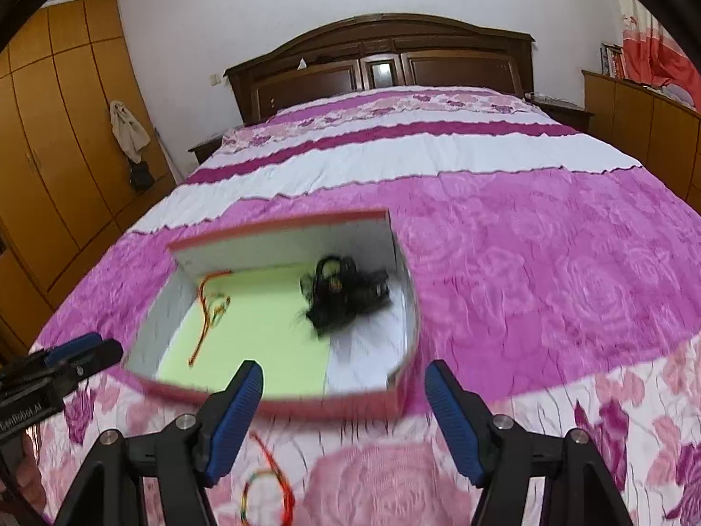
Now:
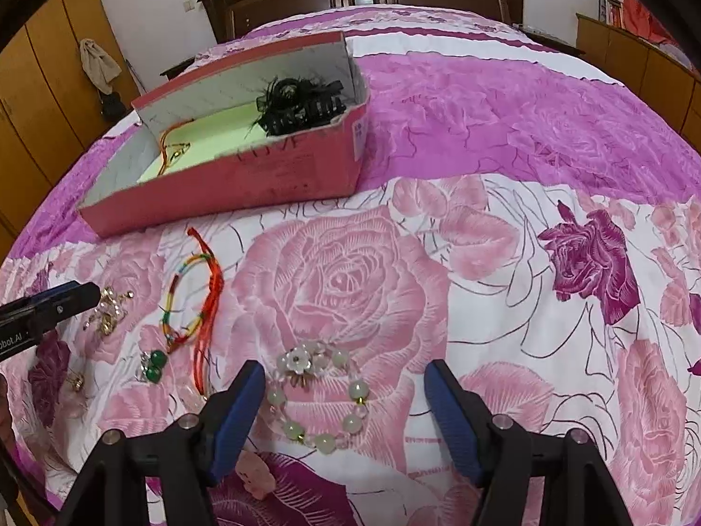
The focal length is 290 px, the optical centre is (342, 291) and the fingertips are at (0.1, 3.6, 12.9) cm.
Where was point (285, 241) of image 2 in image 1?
[344, 466]
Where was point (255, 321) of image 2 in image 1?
out of view
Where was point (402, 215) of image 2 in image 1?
[442, 453]
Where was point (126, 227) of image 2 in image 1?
[176, 394]
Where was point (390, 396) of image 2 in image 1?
out of view
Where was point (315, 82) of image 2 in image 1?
[358, 260]
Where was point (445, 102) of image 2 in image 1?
[486, 289]
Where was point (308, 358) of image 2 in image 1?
out of view
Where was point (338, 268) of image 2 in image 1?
[388, 494]
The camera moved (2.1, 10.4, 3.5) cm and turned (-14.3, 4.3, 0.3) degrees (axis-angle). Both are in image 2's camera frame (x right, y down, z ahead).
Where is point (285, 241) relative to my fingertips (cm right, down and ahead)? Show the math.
In image 1: (344, 466)
Lens distortion: too large to triangulate
Depth: about 16.3 cm
Right of the camera = (x - centre x) * depth / focal length = (285 - 342) * 16.3 / 290 = -3.2 cm
Down from the camera = (y - centre y) * depth / focal length = (241 - 291) * 16.3 / 290 = -2.8 cm
Offset = (right, down, depth) - fingertips = (-3.2, -2.8, 16.3) - (0.1, 3.6, 12.9) = (-3.3, -6.4, 3.4) cm
Between the fingers? no
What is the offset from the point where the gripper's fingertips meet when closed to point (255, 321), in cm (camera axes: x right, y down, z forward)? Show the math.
In image 1: out of view, so can't triangulate
Depth: about 13.9 cm
Right of the camera = (x - centre x) * depth / focal length = (255 - 342) * 13.9 / 290 = -4.2 cm
Down from the camera = (y - centre y) * depth / focal length = (321 - 291) * 13.9 / 290 = 1.4 cm
Offset = (right, down, depth) - fingertips = (-4.2, 1.4, 13.9) - (0.1, 3.6, 12.9) = (-4.3, -2.2, 1.0) cm
Between the fingers? no
